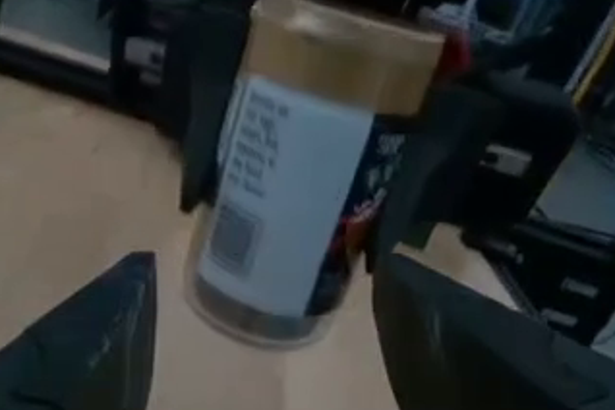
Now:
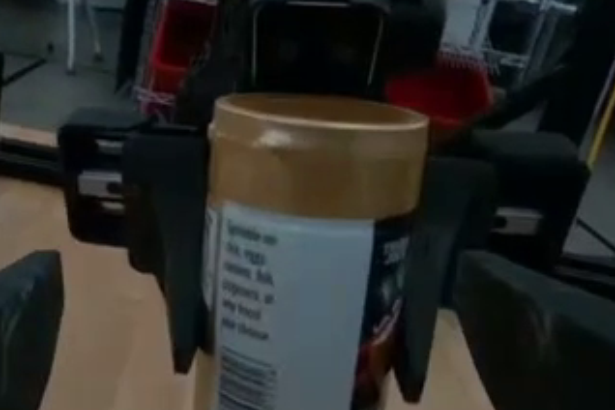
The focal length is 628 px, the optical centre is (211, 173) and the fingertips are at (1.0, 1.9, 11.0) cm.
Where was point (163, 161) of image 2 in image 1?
[206, 34]
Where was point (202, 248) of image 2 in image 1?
[225, 113]
